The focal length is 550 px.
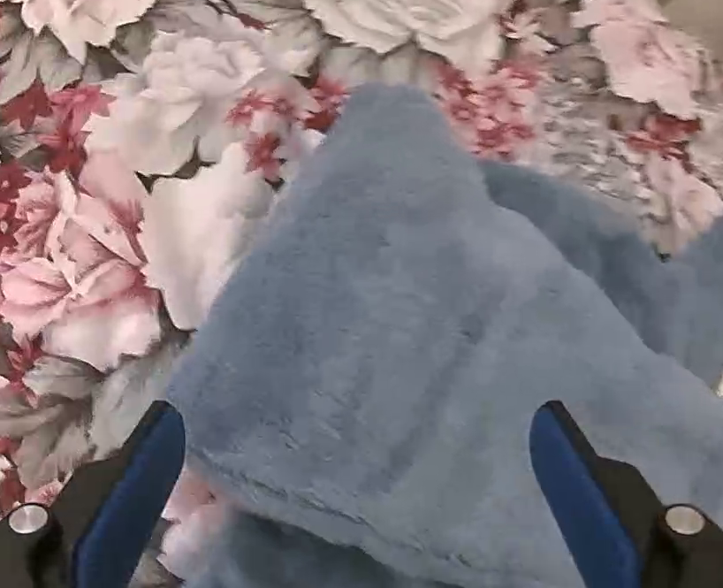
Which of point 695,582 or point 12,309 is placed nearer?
point 695,582

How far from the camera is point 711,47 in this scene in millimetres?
494

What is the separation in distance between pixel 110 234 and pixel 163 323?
0.03m

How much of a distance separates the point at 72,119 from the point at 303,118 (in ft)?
0.28

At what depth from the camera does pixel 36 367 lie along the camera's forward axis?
14.6 cm

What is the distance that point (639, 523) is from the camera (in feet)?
0.23

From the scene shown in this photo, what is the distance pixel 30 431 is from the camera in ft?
0.46

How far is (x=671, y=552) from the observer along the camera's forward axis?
6.3cm

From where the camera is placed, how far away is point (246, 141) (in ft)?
0.60

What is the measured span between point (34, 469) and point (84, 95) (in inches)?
5.04

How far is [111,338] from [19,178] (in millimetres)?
67

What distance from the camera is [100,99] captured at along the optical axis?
0.17 m

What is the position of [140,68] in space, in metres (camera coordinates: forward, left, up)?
(0.177, 0.082, 0.083)

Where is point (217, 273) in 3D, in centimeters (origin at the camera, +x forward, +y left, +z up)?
(17.1, 4.6, 0.6)

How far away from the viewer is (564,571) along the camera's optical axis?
0.434ft

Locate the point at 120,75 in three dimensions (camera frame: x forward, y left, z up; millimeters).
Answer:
(174, 88, 79)

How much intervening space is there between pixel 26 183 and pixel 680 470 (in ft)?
0.80

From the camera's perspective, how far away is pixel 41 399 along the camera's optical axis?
0.14 m

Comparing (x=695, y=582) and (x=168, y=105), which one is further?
(x=168, y=105)

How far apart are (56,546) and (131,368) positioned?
0.10m
